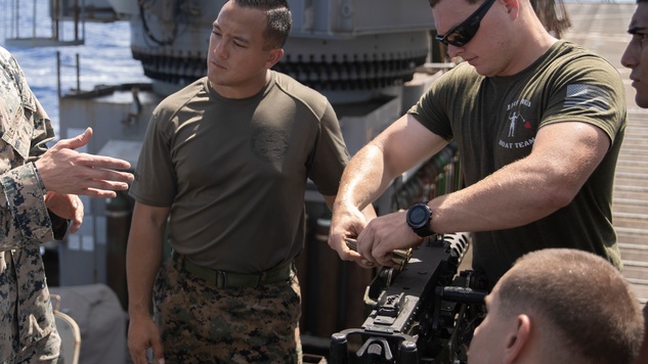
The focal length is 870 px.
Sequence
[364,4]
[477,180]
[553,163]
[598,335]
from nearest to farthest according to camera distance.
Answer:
1. [598,335]
2. [553,163]
3. [477,180]
4. [364,4]

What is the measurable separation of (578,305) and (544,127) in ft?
2.88

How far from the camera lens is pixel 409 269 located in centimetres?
253

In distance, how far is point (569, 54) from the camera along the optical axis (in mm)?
2713

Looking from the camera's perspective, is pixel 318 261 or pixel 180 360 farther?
pixel 318 261

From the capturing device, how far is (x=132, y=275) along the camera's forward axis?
11.6 feet

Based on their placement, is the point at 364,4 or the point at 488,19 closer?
the point at 488,19

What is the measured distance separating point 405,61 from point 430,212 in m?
6.84

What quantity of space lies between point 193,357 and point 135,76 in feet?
100

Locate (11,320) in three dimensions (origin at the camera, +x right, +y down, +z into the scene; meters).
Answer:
(-1.08, 0.48, 2.99)

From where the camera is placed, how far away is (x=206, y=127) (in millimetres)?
3393

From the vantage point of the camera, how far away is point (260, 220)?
339 cm

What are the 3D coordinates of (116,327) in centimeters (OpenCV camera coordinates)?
(-190, 133, 790)

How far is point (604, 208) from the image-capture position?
2737mm

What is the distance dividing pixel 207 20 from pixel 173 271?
16.7 ft

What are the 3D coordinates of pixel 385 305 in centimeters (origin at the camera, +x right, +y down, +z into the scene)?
(16, 32, 226)

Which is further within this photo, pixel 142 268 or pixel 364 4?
pixel 364 4

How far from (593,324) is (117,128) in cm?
774

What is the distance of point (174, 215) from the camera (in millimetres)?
3508

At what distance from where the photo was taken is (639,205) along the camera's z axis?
6092 millimetres

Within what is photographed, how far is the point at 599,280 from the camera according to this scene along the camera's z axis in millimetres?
1769

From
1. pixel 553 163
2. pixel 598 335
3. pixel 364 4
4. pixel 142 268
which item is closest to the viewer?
pixel 598 335

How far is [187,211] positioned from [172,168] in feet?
0.61
